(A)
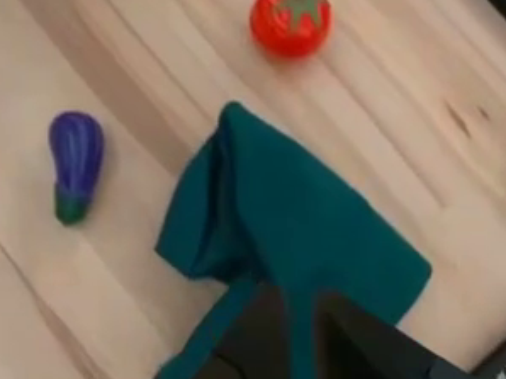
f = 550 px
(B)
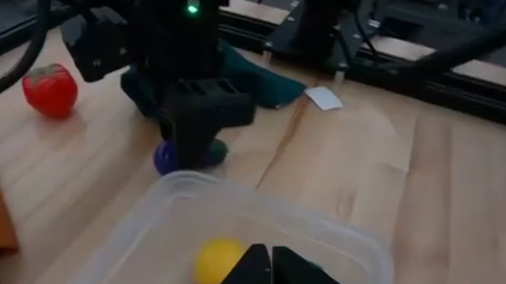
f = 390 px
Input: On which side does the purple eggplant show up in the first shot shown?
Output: left
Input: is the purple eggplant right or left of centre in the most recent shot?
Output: left
